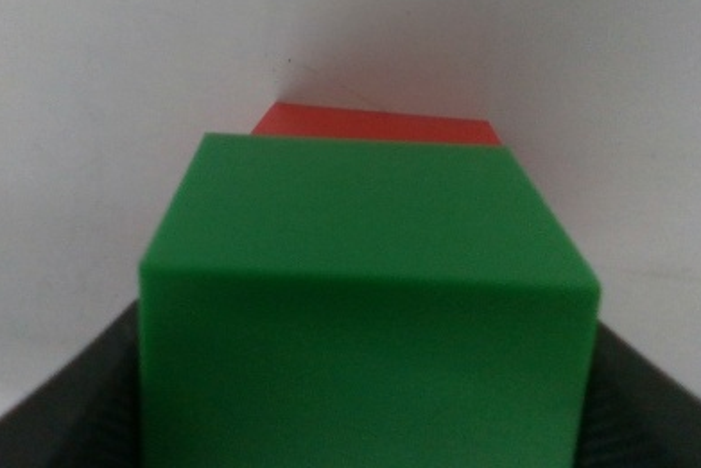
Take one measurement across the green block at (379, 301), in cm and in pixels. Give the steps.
Physical size ~ 5.3 cm
Edge pixels: (138, 301), (599, 301)
Apparent size = 599 - 138 = 461 px
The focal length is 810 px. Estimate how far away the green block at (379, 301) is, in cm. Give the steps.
Distance = focal length * physical size / apparent size = 810 * 5.3 / 461 = 9.3 cm
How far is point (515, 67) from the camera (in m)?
0.171
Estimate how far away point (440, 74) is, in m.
0.173
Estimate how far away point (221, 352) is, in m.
0.090
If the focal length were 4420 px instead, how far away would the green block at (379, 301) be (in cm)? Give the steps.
Distance = focal length * physical size / apparent size = 4420 * 5.3 / 461 = 50.8 cm
